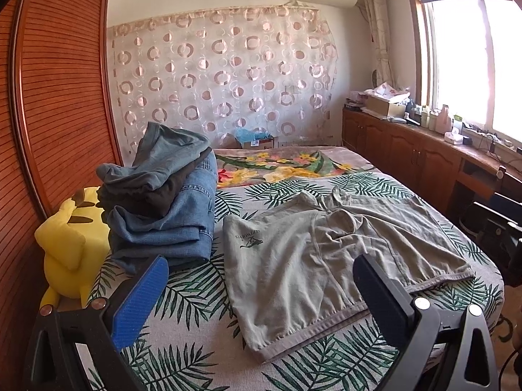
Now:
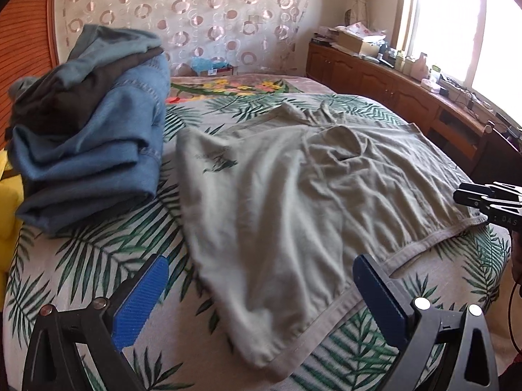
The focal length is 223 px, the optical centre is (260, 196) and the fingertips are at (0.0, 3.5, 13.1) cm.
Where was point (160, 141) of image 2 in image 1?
[212, 224]
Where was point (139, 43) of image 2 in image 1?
[195, 151]
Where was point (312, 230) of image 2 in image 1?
[303, 286]
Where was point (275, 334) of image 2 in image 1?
[267, 337]
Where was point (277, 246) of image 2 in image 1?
[277, 292]
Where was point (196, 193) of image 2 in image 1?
[234, 260]
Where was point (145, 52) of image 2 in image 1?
[199, 157]
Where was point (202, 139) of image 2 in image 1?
[240, 225]
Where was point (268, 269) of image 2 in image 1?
[270, 304]
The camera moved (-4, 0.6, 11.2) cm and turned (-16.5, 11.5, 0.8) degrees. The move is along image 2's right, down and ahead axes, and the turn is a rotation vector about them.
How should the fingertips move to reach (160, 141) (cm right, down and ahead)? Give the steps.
In image 1: (212, 224)
Lens distortion: too large to triangulate
Estimated depth ≈ 20.7 cm
Right of the camera ≈ -10.1 cm
Down from the camera ≈ -5.6 cm
Offset = (right, down, depth) - fingertips = (-10.1, -5.6, 20.7) - (0.0, 3.5, 13.1) = (-10.1, -9.1, 7.6) cm
Would the fingertips close on that exact spot? no
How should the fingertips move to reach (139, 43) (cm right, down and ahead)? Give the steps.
In image 1: (195, 151)
Lens distortion: too large to triangulate
Estimated depth ≈ 17.8 cm
Right of the camera ≈ -13.6 cm
Down from the camera ≈ -17.2 cm
Offset = (right, down, depth) - fingertips = (-13.6, -17.2, 17.8) - (0.0, 3.5, 13.1) = (-13.6, -20.7, 4.7) cm
Would the fingertips close on that exact spot? no
